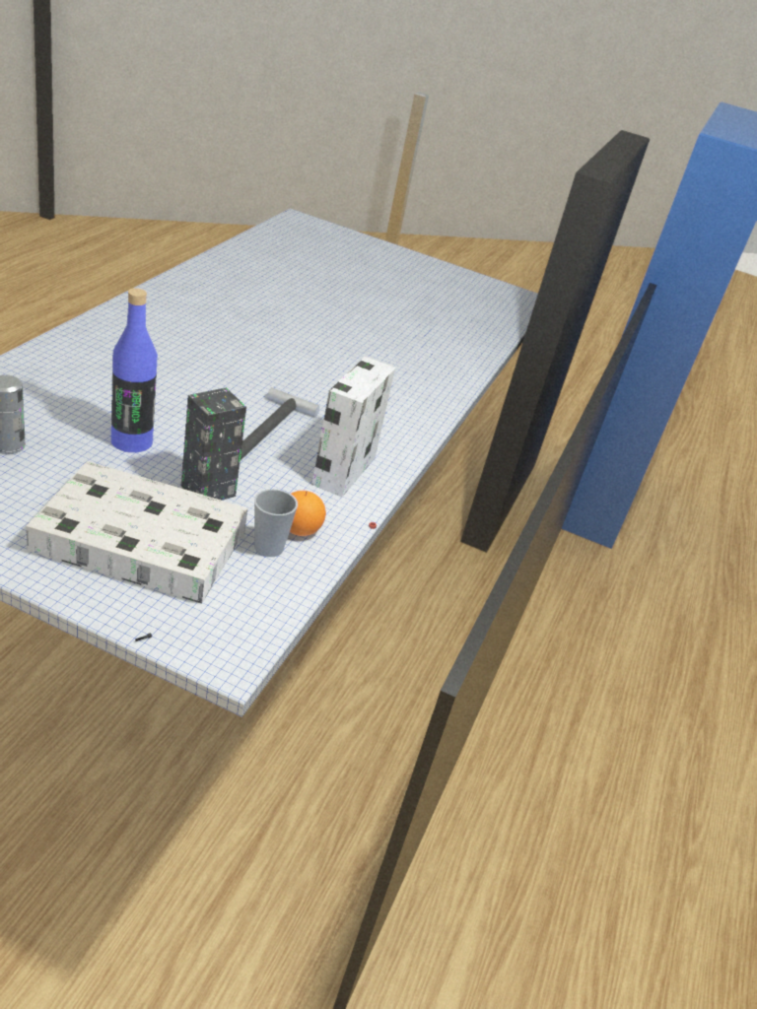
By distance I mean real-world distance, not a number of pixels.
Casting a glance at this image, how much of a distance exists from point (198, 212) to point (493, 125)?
1.503 m

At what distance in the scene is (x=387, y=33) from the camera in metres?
4.051

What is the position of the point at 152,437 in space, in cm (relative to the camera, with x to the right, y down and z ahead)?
(-42.0, -12.3, 170.0)

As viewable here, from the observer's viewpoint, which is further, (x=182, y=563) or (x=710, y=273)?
(x=710, y=273)

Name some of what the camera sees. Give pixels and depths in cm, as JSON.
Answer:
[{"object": "bottle", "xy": [134, 380], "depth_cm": 159.1}, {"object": "cup", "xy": [272, 524], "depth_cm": 146.9}]

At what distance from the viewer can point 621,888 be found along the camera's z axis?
1867 millimetres

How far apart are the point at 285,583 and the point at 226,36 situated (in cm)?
319.3

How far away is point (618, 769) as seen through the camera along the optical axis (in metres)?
2.118

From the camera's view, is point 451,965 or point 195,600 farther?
point 451,965

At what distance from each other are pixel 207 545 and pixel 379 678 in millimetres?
887

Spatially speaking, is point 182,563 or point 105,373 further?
point 105,373

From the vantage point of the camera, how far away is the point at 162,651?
131.2 centimetres

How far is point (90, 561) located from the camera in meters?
1.406

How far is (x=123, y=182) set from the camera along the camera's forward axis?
406.4cm

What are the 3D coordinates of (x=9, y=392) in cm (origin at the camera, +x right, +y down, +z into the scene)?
(-61.8, -18.7, 153.3)

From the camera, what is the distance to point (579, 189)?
2.074 metres

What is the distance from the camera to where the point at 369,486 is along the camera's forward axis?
68.45 inches

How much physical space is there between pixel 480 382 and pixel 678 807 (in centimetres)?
106.8
